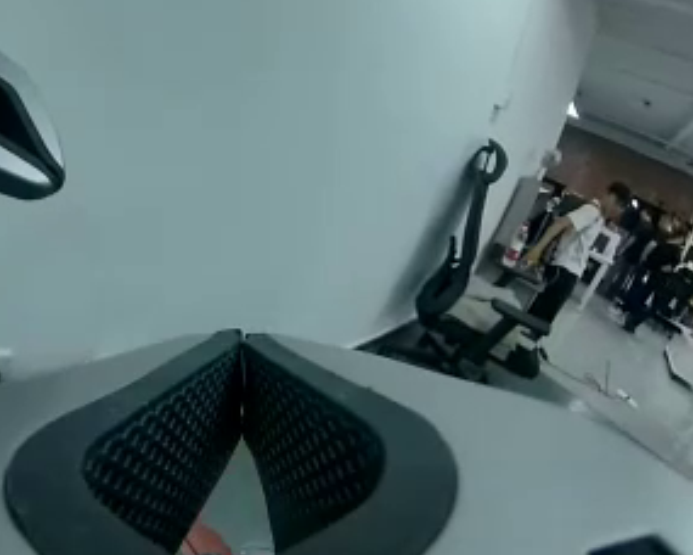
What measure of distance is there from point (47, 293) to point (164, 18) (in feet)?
1.750

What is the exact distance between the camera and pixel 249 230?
2.713 feet

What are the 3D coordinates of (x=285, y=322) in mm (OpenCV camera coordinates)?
(-190, 147, 1215)

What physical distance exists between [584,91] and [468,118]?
4995 millimetres

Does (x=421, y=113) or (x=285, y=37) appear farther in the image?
(x=421, y=113)

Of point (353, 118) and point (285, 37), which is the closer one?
point (285, 37)

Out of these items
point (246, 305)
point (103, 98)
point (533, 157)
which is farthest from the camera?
point (533, 157)

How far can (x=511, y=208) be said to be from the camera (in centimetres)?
251.5

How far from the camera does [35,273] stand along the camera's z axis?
0.507m

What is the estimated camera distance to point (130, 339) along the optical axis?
77.4 centimetres

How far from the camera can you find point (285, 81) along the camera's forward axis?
640mm

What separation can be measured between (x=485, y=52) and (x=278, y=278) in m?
1.069

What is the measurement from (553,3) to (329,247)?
1714 mm

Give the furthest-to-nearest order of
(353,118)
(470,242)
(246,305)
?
(470,242) → (246,305) → (353,118)

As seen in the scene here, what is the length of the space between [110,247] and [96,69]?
1.084 feet

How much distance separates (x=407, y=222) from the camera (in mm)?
1427

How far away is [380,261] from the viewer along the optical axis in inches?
57.12

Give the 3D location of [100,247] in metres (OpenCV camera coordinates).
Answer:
(-0.433, -0.030, 0.572)

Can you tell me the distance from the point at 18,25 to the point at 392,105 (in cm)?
88.7

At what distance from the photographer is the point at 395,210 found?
1295mm

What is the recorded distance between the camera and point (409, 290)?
1.914m

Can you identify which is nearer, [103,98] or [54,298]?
[103,98]

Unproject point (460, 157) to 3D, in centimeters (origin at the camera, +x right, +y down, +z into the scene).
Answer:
(48.2, -46.4, 147.6)
